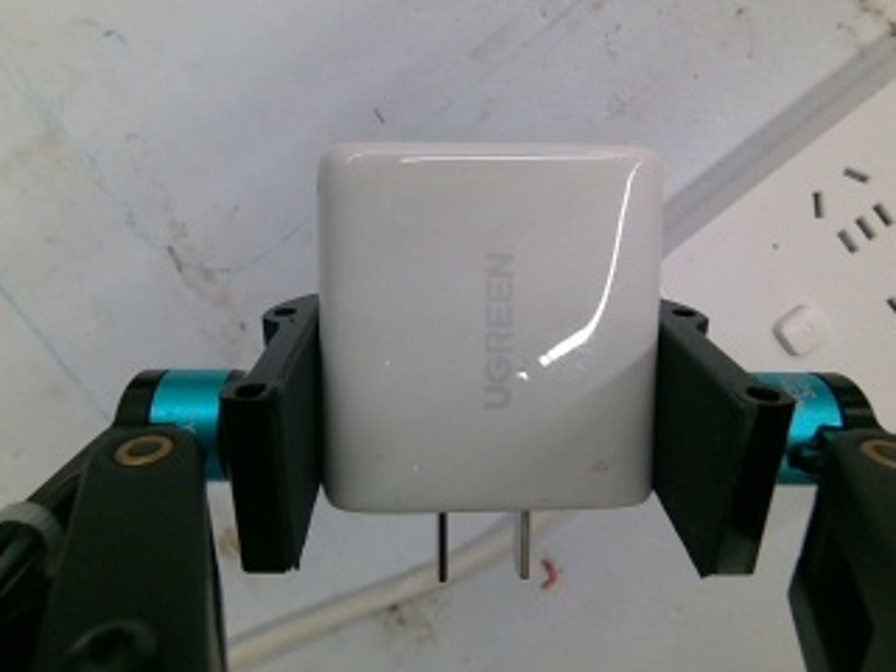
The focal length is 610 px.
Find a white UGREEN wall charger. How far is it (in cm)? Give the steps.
Position in the image: (491, 242)
Edges: (490, 147), (490, 508)
Size in the image = 508 − 147 = 361 px
True size ≈ 5.2 cm
Depth = focal length × true size ÷ size in the image = 610 × 5.2 ÷ 361 = 8.8 cm
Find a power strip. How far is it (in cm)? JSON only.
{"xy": [849, 270], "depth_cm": 18.0}
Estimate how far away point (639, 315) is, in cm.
8.7
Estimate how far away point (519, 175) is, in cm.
8.5
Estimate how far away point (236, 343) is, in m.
0.214
